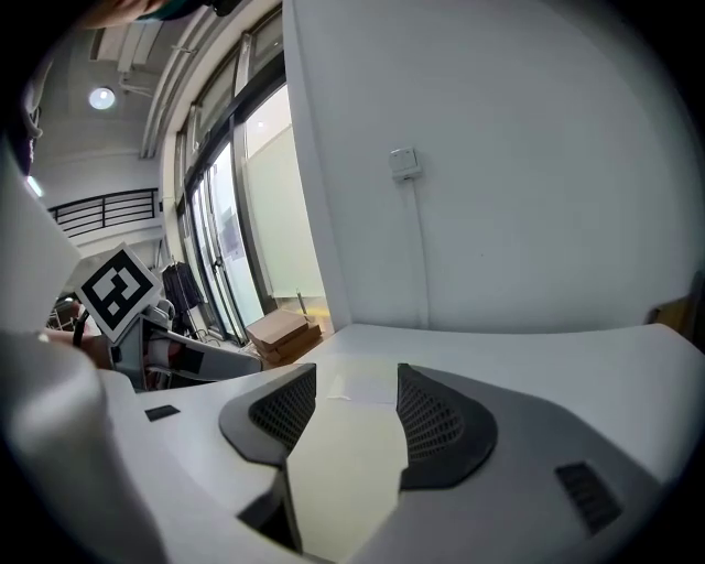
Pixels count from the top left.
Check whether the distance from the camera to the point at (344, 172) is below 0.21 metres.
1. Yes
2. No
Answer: 2.
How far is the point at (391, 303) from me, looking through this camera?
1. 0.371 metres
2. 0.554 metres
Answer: 2.
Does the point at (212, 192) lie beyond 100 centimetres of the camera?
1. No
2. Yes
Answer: 2.
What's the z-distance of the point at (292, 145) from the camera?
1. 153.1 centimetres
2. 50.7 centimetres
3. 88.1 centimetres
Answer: 3.
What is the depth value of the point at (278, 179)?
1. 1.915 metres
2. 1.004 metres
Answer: 2.
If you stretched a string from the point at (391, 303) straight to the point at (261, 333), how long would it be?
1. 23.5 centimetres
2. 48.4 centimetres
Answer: 2.
